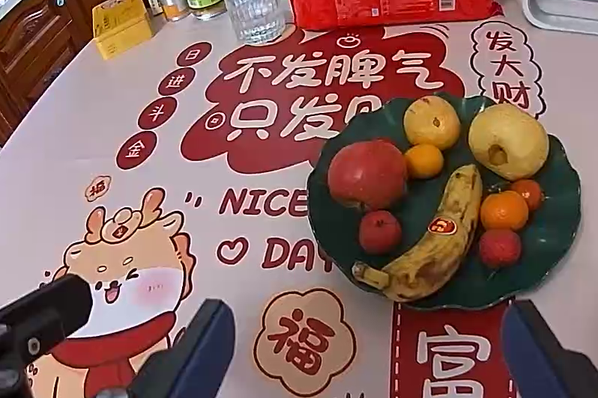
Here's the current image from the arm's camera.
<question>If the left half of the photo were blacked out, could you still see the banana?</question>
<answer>Yes.</answer>
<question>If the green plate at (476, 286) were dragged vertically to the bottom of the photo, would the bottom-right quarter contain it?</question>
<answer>Yes.</answer>
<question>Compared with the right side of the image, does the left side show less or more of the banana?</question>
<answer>Less.</answer>
